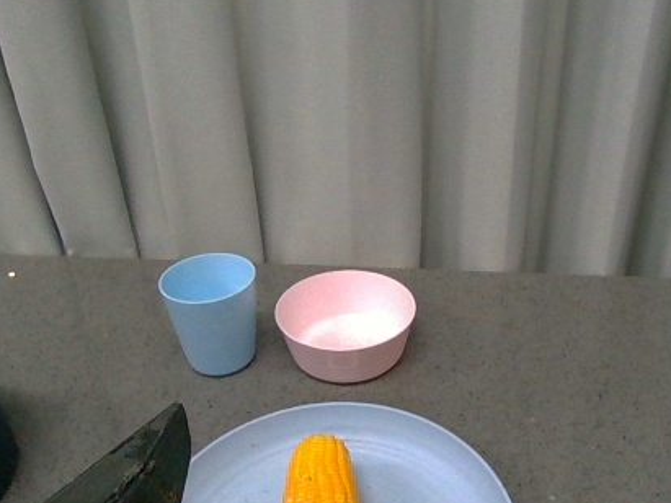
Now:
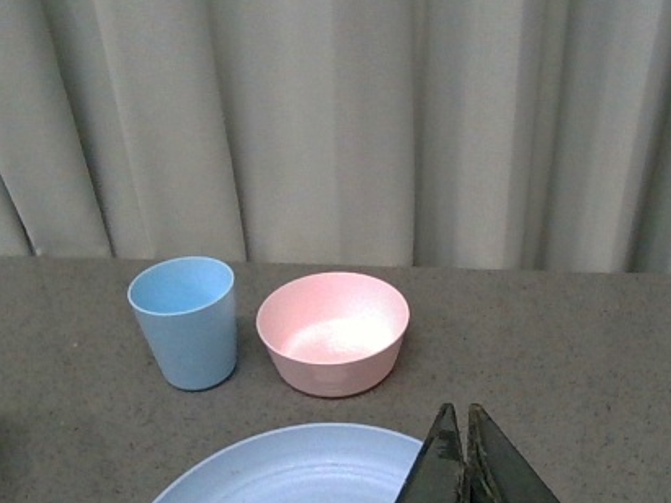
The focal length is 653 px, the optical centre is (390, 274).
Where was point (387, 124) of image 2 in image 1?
[397, 134]
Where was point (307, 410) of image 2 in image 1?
[321, 394]
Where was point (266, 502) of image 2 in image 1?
[284, 472]
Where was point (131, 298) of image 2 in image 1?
[161, 287]
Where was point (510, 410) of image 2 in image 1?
[508, 396]
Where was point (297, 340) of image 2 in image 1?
[312, 331]
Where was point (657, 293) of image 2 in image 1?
[649, 293]
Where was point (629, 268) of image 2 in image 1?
[624, 269]
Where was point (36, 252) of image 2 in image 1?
[68, 252]
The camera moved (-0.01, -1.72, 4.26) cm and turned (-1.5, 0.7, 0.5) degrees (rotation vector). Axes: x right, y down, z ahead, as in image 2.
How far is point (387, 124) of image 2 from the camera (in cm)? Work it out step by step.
Match in image 1: (397, 134)
Lens distortion: small
With the camera's turn undone = (397, 134) rotated by (1.5, -0.7, -0.5) degrees = (388, 116)
Disparity in y = 116 - 124 = -8 px, too small to triangulate
Depth by eye ≈ 58.9 cm
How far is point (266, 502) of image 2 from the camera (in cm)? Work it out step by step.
Match in image 1: (284, 472)
Lens distortion: small
With the camera's turn undone = (284, 472) rotated by (1.5, -0.7, -0.5) degrees = (278, 455)
Disparity in y = 455 - 502 = -47 px
Pixels from centre = 455 - 274 = 181 px
Depth = (focal length × move down - pixels from centre × move ahead) / disparity = (653 × (-1.72) - 181 × 4.26) / (-47) = (-1123.16 - 771.06) / (-47) = -1894.22 / (-47) = 40.3 cm
